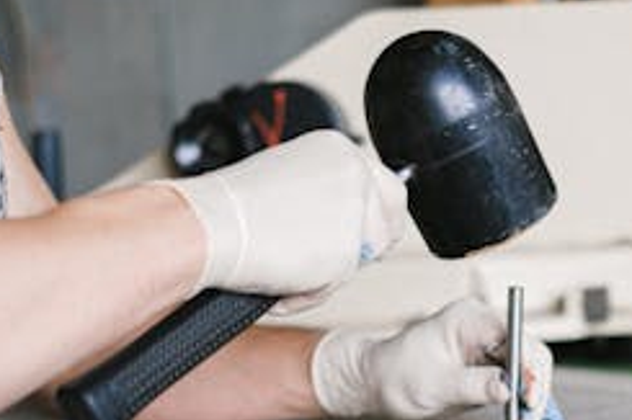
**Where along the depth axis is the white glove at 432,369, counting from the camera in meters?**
1.47 m

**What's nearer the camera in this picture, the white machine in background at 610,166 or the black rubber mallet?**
the black rubber mallet

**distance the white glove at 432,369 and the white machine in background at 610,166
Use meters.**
0.59 m

